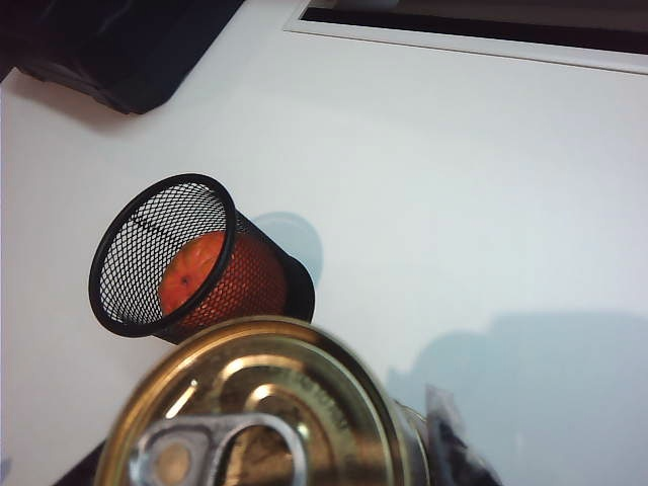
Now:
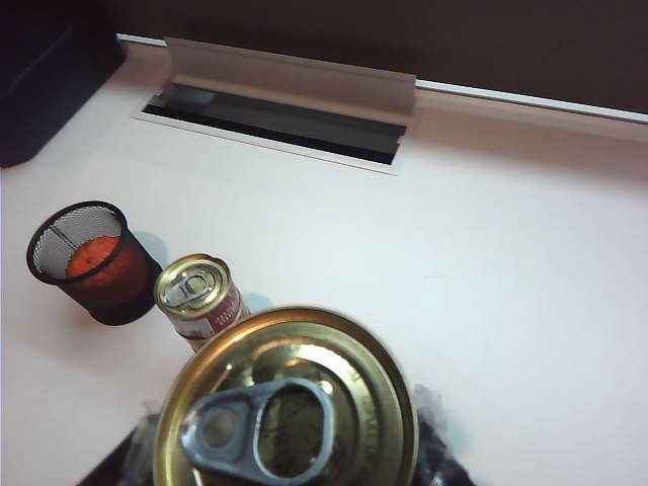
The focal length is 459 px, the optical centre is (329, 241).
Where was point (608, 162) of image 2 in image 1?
out of view
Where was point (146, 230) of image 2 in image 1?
[289, 209]
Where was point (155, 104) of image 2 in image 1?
[319, 6]
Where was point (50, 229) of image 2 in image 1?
[131, 222]
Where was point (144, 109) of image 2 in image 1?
[302, 16]
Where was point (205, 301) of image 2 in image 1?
out of view
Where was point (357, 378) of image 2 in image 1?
moved
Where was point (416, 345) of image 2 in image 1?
out of view
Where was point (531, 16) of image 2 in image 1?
out of view
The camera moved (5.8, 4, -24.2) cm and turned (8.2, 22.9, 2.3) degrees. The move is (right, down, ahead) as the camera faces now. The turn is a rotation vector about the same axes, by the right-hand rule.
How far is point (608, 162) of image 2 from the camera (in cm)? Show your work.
Same point in image 1: out of view, so can't triangulate
Depth by eye ≈ 53.4 cm
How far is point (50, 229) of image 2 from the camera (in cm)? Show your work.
Same point in image 1: (131, 222)
Lens distortion: small
Without the rotation = (131, 222) rotated by (-8.2, -22.9, -2.3) degrees = (-152, 309)
Shift in x = -152 − 50 = -202 px
Pixels from centre = -152 − 329 = -481 px
Depth = (focal length × move right − pixels from centre × move ahead) ÷ shift = (459 × 5.8 − (-481) × (-24.2)) ÷ (-202) = (2662.2 − 11640.2) ÷ (-202) = -8978 ÷ (-202) = 44.4 cm
